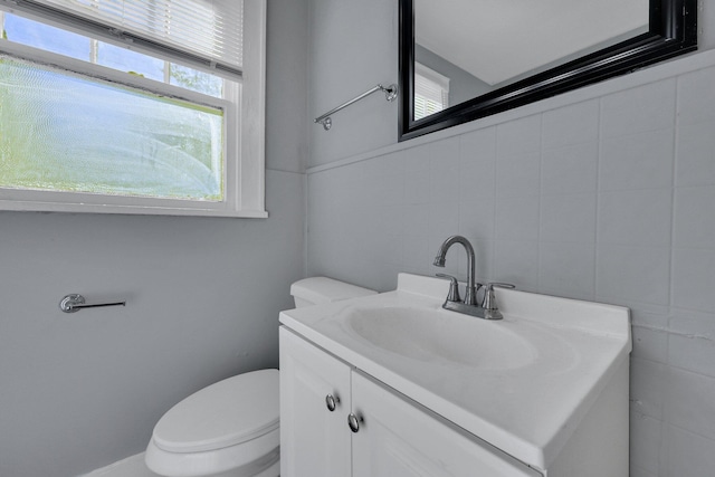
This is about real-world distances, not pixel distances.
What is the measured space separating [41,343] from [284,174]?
1.09 m

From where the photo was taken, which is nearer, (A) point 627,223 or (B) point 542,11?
(A) point 627,223

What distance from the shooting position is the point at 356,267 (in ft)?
4.14

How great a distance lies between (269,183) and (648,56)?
133 centimetres

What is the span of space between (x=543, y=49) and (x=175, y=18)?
1382 millimetres

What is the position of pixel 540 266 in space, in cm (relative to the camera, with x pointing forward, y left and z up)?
(72, -45, -7)

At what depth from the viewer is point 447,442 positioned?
0.38m

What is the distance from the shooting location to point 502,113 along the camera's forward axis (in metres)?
0.78

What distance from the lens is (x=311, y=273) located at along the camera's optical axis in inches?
60.9

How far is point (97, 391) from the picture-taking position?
1066mm

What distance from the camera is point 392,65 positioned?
111cm

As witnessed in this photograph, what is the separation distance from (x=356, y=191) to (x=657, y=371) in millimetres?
1004

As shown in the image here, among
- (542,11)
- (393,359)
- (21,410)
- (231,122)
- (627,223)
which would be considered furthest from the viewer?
(231,122)

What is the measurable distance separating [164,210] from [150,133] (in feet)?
1.11

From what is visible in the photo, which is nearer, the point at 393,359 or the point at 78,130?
the point at 393,359

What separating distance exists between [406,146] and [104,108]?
1133mm

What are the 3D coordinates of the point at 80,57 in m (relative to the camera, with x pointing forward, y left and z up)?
(1.05, 0.99, 0.65)

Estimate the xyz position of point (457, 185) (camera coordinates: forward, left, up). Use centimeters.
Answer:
(89, -30, 16)

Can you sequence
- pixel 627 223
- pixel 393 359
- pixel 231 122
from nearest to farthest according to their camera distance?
1. pixel 393 359
2. pixel 627 223
3. pixel 231 122

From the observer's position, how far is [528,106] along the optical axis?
28.8 inches

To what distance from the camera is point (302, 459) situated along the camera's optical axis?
69cm

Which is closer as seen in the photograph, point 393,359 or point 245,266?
point 393,359

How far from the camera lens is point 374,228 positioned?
1169mm
